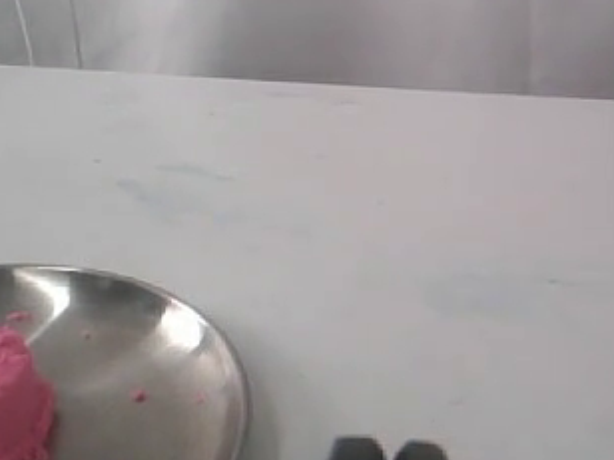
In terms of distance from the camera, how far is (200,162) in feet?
1.958

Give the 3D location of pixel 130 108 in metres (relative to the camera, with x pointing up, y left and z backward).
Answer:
(0.081, 0.118, -0.674)

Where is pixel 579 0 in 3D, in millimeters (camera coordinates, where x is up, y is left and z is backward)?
(158, -188, -670)

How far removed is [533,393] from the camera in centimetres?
39.0

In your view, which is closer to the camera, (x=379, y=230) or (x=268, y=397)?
(x=268, y=397)

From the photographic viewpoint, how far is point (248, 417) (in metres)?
0.381

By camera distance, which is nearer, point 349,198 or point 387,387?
point 387,387

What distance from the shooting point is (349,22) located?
0.727 m

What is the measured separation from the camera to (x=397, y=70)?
73.4 centimetres

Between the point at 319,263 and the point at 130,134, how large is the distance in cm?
20.6

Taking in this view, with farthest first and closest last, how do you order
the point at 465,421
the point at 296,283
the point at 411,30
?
the point at 411,30, the point at 296,283, the point at 465,421

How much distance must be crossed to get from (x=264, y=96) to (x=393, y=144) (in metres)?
0.121

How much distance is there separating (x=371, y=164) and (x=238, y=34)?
22.8 centimetres

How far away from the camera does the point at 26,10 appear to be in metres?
0.803

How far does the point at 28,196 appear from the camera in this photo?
56.9 centimetres

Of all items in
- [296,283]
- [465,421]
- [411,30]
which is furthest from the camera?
[411,30]

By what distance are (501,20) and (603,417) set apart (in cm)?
38.8

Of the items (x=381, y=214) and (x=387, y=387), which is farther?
(x=381, y=214)

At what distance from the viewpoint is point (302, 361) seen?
0.420 meters

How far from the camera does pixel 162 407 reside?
397 mm

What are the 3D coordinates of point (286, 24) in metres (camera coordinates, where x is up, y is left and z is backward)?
(0.154, 0.015, -0.743)

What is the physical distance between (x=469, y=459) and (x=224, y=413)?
0.097 metres

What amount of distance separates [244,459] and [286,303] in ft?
0.336
